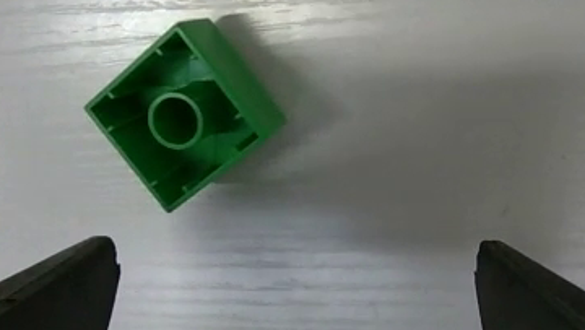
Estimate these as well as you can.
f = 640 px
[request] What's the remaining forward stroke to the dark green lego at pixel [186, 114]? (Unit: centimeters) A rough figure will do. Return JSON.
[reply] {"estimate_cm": 3}
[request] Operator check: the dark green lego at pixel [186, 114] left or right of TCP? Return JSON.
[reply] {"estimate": "left"}
